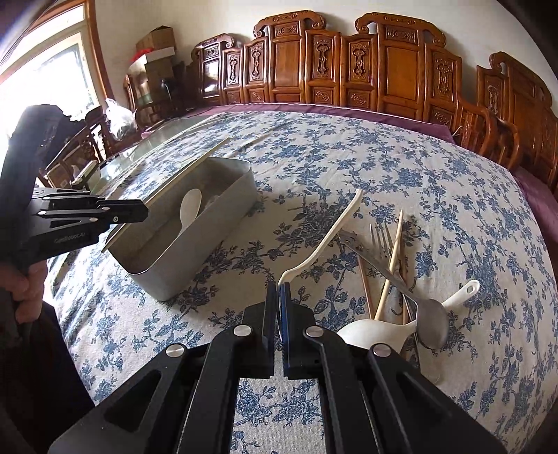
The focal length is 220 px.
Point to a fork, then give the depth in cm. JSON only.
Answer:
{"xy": [384, 251], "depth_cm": 21.7}

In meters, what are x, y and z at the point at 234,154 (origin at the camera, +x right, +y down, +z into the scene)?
(-0.092, -0.171, 0.425)

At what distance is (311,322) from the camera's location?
8.7 centimetres

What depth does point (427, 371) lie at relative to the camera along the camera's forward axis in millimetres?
122

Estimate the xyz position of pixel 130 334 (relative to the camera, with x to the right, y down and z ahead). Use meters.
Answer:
(-0.163, 0.109, 0.179)

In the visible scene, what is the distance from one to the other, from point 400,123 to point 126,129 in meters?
1.994

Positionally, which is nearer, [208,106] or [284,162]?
[284,162]

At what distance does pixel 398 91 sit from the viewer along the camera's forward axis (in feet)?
2.668

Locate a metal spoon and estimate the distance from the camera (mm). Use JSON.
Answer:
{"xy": [432, 325], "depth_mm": 143}

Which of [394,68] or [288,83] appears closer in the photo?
[394,68]

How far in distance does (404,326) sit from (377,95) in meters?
1.202

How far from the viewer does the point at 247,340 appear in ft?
0.241

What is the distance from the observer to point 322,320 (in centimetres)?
17.7

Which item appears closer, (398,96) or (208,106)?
(398,96)

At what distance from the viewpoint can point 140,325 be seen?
18.6 centimetres

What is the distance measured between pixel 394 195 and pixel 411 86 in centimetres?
101.2

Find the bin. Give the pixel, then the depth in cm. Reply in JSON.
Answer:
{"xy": [195, 258], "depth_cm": 22.3}

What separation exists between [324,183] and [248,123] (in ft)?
1.346

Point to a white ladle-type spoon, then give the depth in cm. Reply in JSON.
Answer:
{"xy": [377, 332], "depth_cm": 14.0}

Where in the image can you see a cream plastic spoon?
(328, 238)

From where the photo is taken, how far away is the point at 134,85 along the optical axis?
1.224 meters

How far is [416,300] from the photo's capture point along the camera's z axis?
6.26 inches

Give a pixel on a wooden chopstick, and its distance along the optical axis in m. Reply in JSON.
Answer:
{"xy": [392, 265], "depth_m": 0.194}
